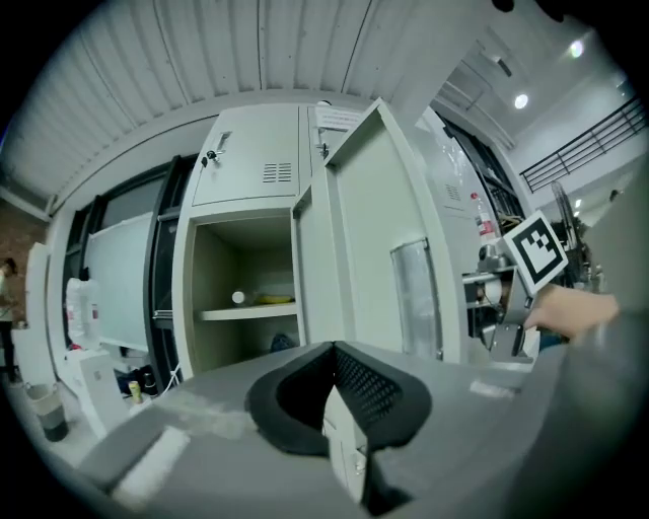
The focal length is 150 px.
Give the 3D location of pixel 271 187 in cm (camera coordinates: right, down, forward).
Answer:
(-12.9, -17.4, 31.3)

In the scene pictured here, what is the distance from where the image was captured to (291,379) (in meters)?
0.063

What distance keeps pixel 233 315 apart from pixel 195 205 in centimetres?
26.8

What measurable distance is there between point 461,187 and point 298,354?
76.1 cm

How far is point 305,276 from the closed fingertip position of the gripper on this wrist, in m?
0.181

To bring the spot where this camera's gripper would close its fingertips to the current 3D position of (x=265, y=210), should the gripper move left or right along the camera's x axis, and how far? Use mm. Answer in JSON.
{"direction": "left", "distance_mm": 144}

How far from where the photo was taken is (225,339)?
1.325 ft

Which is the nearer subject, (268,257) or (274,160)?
(274,160)

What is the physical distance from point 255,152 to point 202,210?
20.0 centimetres

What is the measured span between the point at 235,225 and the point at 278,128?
319mm

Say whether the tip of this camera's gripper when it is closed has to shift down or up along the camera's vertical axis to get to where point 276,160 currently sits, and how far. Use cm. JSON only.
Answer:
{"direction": "up", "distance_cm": 31.2}

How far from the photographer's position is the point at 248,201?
0.297m

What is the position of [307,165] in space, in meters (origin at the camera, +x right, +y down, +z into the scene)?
(-0.052, -0.244, 0.341)

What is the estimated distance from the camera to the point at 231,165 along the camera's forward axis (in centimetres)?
30.7

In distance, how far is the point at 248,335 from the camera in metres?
0.584

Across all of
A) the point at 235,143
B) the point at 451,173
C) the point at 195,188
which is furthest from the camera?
the point at 451,173

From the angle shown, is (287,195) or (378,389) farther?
(287,195)

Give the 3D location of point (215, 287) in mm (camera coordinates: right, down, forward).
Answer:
(-332, 69, 387)

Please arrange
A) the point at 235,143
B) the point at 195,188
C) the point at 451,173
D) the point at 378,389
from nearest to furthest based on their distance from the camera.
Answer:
the point at 378,389 < the point at 195,188 < the point at 235,143 < the point at 451,173

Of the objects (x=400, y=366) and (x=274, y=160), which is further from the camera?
(x=274, y=160)

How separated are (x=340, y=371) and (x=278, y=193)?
340 millimetres

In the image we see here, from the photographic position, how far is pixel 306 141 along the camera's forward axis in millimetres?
358

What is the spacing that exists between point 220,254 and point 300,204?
0.342 metres

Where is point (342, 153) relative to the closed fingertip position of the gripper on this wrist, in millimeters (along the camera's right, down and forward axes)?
(10, -200, 67)

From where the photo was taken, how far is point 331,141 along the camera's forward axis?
14.71 inches

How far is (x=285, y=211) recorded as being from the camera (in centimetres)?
32.1

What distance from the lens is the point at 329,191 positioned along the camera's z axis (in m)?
0.181
